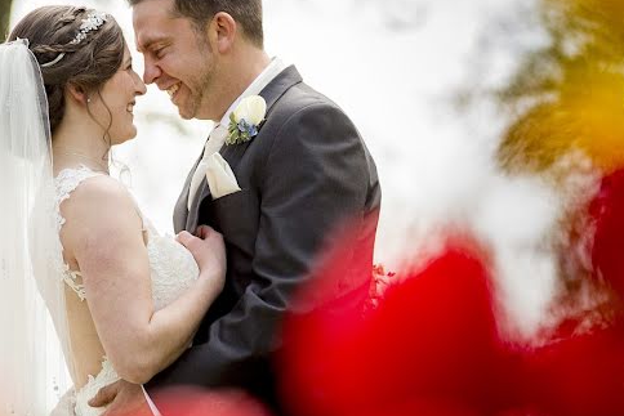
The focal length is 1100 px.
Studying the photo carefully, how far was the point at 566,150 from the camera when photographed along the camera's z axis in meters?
13.6

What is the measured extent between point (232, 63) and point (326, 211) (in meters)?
0.63

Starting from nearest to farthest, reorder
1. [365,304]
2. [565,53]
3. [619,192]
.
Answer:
[365,304] < [619,192] < [565,53]

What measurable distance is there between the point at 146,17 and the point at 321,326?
3.57ft

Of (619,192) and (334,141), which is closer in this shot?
(334,141)

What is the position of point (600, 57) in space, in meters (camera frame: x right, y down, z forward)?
(3.80, -1.99, 14.33)

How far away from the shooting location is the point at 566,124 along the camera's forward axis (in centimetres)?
1416

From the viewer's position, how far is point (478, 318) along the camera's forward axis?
255 cm

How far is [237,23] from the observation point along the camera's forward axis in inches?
131

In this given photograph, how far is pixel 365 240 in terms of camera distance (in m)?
3.15

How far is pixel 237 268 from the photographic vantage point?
3.07 metres

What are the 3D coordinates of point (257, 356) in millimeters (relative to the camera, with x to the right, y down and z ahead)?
(-138, 376, 2823)

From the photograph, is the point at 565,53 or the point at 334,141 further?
the point at 565,53

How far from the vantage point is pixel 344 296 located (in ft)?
9.81

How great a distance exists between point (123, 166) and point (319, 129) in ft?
2.16

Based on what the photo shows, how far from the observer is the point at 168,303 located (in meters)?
2.97

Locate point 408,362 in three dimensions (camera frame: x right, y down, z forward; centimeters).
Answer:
(22, 36, 256)

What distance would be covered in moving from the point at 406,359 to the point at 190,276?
0.73 metres

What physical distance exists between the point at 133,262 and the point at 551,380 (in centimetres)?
111

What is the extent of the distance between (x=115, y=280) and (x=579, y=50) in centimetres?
1269

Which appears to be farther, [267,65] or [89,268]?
[267,65]

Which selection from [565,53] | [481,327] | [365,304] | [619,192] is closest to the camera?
[481,327]

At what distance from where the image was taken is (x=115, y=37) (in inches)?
127
